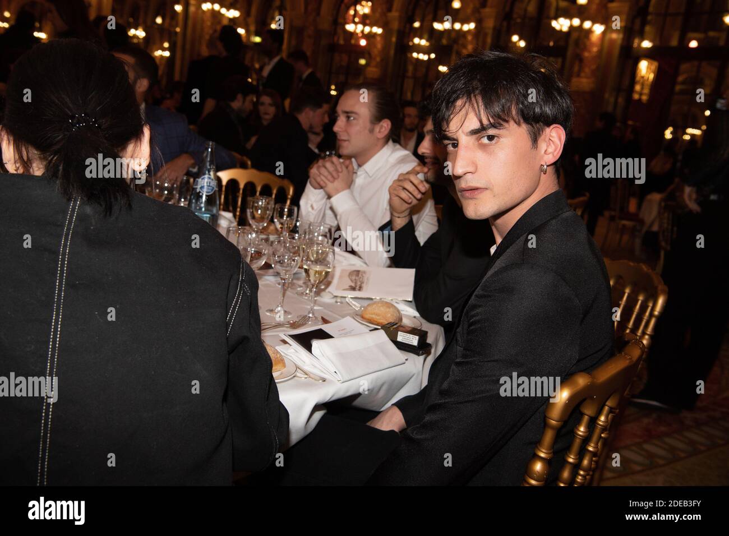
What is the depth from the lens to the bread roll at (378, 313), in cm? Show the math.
Edges: (360, 317), (400, 310)
Physical span parallel to the image plane ≈ 12.4 cm
Span in the image = sqrt((400 - 360)^2 + (317 - 310)^2) = 41 px
Focal length ≈ 570 px
Distance from the camera = focal length * physical span / span in the image = 570 * 12.4 / 41 = 172.4 cm
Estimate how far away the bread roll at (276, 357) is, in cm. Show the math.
Edges: (266, 342), (275, 372)
Physical span parallel to the image plane ≈ 7.5 cm
Span in the image = sqrt((275 - 266)^2 + (372 - 342)^2) = 31 px
Distance from the camera = focal length * physical span / span in the image = 570 * 7.5 / 31 = 137.9 cm
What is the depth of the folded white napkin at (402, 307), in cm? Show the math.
Edges: (384, 300), (419, 315)
Physical span parallel to the image plane ≈ 13.3 cm
Span in the image = sqrt((419 - 384)^2 + (315 - 300)^2) = 38 px
Distance from the camera = focal length * physical span / span in the image = 570 * 13.3 / 38 = 199.5 cm
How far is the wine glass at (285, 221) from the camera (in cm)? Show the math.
Edges: (285, 203), (285, 236)
Physical span parallel to the image plane ≈ 13.7 cm
Span in the image = 236 - 203 = 33 px
Distance from the camera = focal length * physical span / span in the image = 570 * 13.7 / 33 = 236.6 cm
